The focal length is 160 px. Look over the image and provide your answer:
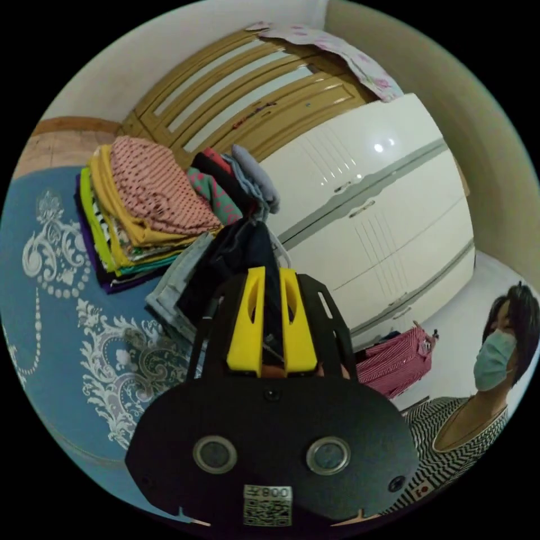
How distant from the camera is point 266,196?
58.4 centimetres

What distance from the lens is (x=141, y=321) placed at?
27.0 centimetres

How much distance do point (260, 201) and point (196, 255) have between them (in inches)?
15.84

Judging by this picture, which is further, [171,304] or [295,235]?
[295,235]

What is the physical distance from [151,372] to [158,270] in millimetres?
240

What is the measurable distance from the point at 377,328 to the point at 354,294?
0.509 metres

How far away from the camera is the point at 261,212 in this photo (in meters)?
0.680

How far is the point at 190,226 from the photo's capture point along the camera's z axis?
0.293m

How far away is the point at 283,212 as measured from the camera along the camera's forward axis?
35.57 inches

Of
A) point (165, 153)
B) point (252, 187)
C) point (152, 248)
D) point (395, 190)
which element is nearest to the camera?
point (152, 248)

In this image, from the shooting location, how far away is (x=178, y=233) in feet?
0.835

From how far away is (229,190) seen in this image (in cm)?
56.7

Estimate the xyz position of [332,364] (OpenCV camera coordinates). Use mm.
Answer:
(26, 40, 60)

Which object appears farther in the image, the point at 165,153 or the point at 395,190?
the point at 395,190

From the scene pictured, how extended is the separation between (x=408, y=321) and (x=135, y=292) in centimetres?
191.1

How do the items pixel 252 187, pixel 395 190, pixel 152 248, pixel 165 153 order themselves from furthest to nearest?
pixel 395 190, pixel 252 187, pixel 165 153, pixel 152 248

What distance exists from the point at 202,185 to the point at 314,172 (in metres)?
0.624

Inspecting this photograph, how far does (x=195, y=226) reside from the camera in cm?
30.9

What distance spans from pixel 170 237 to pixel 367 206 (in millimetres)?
1028

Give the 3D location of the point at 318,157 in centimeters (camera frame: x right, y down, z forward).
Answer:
(26.0, -67.2, 73.2)

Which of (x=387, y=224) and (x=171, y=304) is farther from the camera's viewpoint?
(x=387, y=224)

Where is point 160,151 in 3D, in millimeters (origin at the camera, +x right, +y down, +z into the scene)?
(-312, -343, 288)

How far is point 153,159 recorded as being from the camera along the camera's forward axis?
0.259 meters
